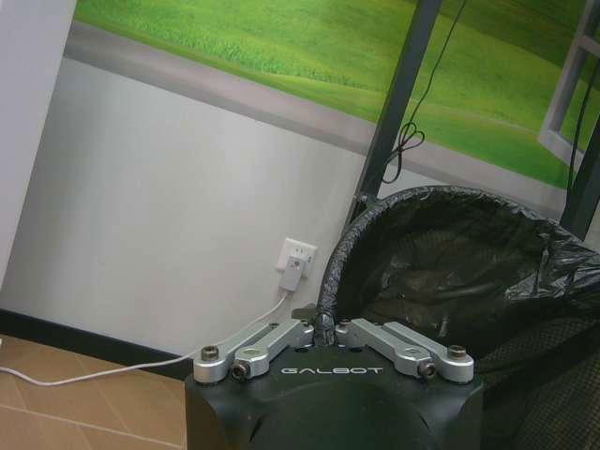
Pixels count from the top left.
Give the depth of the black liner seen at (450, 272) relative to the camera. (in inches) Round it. ~10 in
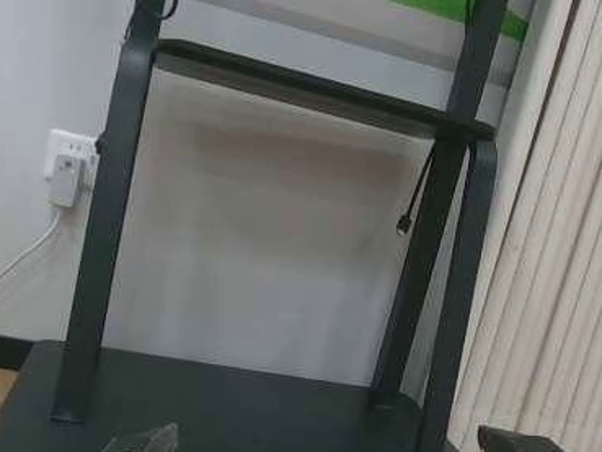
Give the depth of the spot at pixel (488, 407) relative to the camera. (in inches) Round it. ~44 in
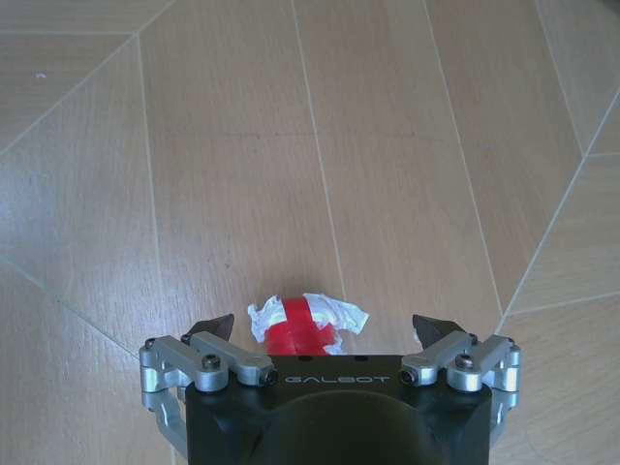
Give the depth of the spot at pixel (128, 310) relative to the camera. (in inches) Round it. ~11 in
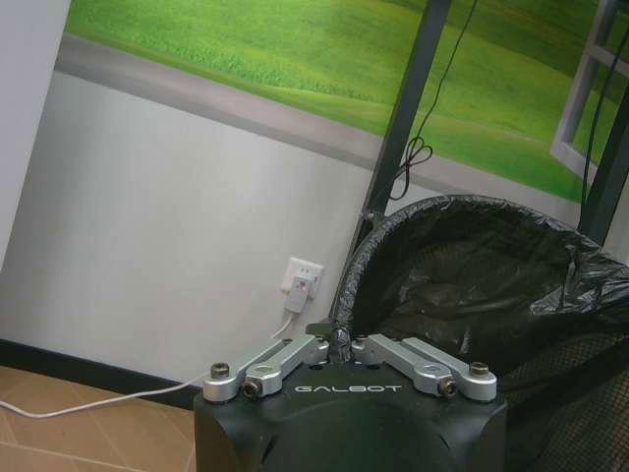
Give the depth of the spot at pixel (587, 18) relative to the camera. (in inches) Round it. ~38 in
